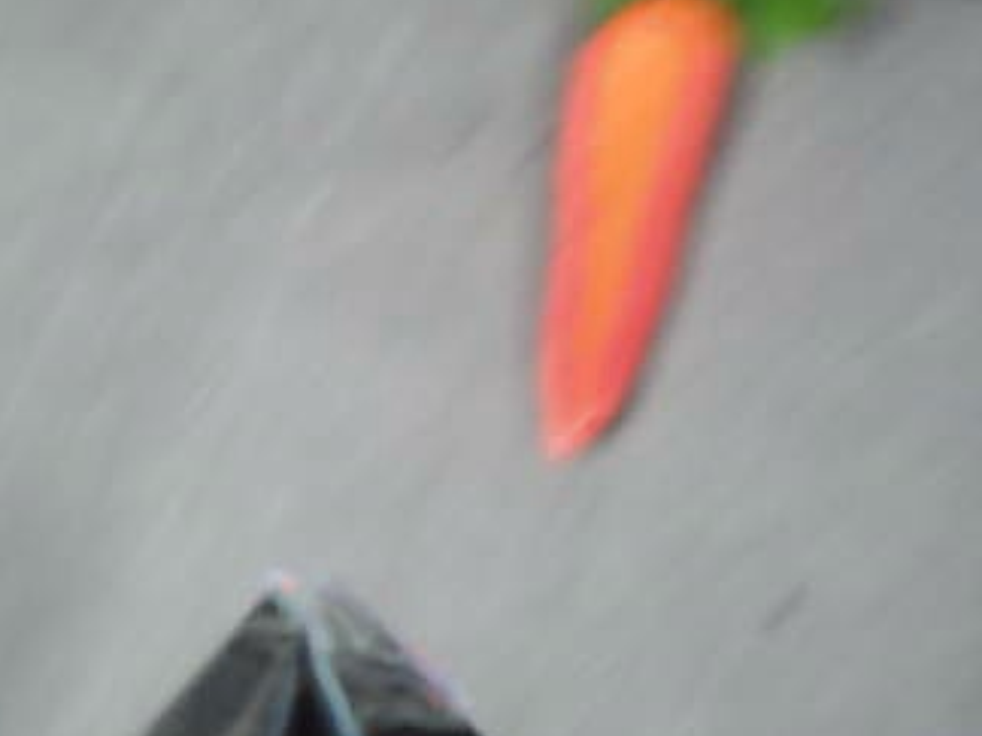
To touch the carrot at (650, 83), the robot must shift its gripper 10 centimetres right, 0 centimetres up and 28 centimetres forward.
